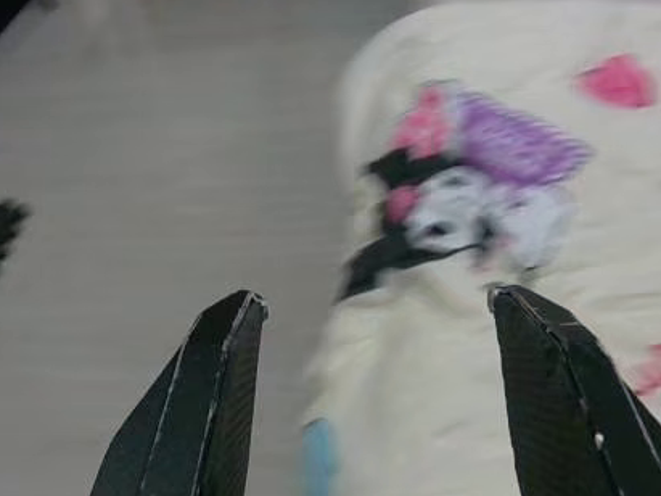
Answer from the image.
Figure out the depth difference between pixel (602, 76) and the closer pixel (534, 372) 523 mm.
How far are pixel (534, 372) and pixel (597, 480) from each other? 23 mm.
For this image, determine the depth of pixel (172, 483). 69 mm.
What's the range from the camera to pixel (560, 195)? 541 mm.
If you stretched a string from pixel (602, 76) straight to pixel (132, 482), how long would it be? 641 mm.
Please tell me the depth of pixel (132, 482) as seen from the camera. 69 mm.
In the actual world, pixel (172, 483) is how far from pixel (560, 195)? 520 mm.
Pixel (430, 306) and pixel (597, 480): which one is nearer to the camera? Pixel (597, 480).
